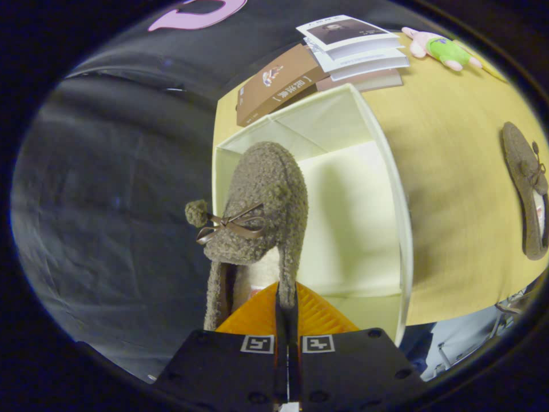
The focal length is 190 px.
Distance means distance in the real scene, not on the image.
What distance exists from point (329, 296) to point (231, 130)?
1.875 feet

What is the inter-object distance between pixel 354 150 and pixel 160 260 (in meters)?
0.63

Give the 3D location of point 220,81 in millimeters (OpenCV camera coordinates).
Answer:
(-254, -632, 627)

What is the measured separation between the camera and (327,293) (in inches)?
10.93

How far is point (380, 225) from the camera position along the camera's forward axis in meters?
0.24

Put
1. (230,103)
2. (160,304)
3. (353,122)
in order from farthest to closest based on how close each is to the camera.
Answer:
1. (230,103)
2. (160,304)
3. (353,122)

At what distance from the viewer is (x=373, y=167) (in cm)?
25.4

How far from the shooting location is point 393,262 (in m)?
0.22

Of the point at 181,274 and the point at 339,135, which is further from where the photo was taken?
the point at 181,274

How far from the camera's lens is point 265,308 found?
0.10 m

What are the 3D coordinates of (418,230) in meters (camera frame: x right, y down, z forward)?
(0.213, 0.041, 0.217)

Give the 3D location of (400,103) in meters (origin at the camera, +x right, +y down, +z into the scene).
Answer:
(0.220, -0.219, 0.232)

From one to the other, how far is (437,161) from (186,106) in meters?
0.88

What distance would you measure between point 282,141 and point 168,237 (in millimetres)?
523

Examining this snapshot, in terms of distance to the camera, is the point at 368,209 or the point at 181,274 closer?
the point at 368,209

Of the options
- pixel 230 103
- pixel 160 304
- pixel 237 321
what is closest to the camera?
pixel 237 321

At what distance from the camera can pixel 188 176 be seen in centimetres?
64.6

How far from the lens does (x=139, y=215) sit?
1.619 ft

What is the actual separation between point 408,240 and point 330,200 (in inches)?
8.18

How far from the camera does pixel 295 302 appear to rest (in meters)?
0.11

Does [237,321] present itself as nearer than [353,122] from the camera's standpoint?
Yes

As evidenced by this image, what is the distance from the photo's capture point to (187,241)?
0.60 m

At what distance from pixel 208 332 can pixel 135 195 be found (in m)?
0.61
